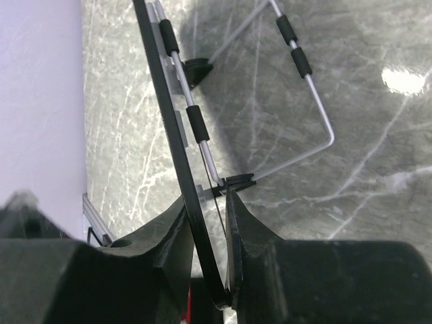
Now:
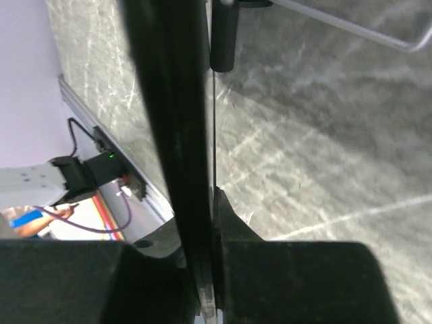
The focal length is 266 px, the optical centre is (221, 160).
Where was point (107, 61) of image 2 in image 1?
[120, 186]
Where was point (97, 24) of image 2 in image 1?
[117, 163]
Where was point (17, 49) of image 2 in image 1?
[58, 176]
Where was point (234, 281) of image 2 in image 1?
on the gripper
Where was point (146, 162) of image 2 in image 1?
hidden
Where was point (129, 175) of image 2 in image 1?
hidden
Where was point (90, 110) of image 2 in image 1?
[103, 221]
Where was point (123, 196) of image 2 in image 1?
hidden
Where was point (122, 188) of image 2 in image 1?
hidden
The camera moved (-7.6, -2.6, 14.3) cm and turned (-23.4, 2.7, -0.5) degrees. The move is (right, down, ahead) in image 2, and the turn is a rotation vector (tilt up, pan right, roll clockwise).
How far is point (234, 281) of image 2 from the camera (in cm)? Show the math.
In image 1: it moves with the camera, so can't triangulate
Estimated depth: about 3.1 cm
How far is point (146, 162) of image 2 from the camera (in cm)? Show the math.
In image 1: hidden, so can't triangulate
Estimated depth: about 47.9 cm
